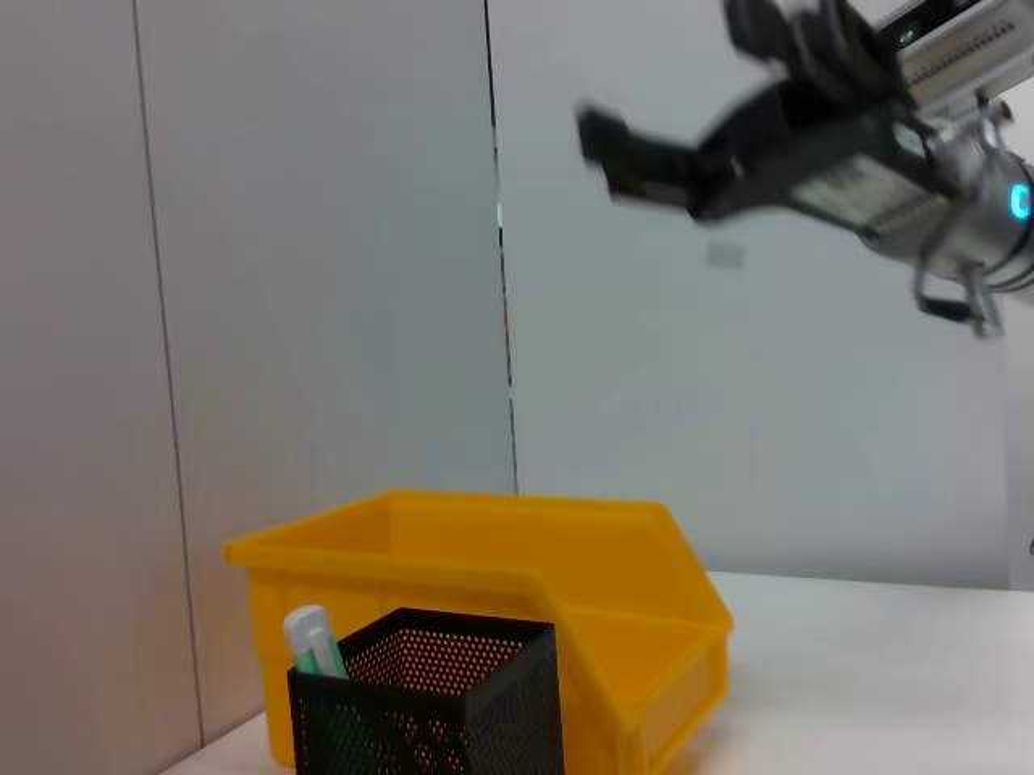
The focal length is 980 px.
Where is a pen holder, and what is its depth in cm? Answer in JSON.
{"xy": [411, 725], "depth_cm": 32.2}
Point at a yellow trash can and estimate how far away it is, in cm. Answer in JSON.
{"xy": [601, 569], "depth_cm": 53.7}
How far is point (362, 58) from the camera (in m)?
0.713
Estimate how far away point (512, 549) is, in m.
0.563
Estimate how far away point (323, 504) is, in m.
0.650
